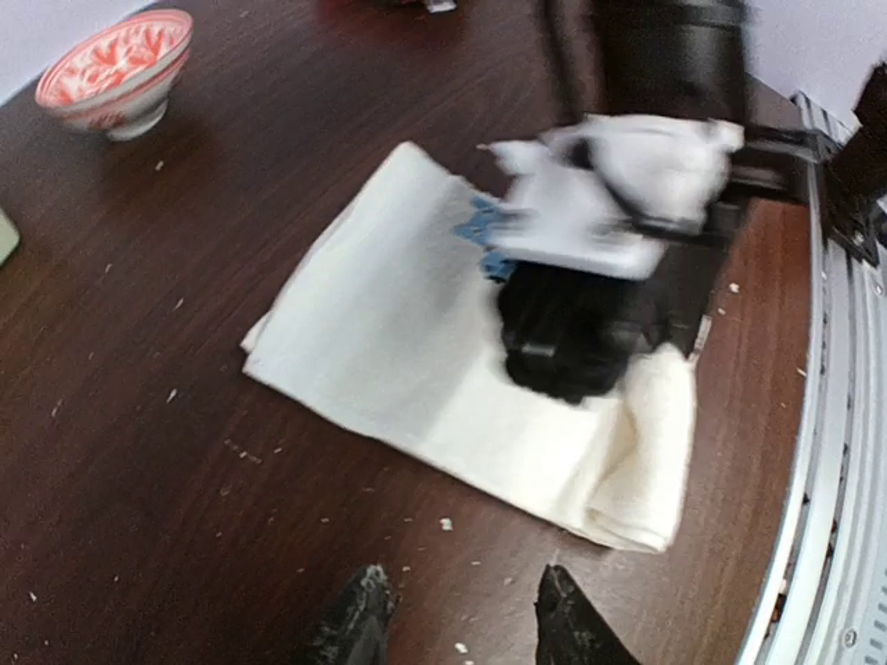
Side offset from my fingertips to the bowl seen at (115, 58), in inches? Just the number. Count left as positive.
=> 10.1
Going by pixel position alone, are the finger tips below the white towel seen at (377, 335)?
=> yes
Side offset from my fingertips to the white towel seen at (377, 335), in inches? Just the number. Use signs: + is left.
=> 1.4
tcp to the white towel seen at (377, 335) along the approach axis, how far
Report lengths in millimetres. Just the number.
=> 125
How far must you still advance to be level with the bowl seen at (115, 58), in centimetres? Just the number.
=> 24.0
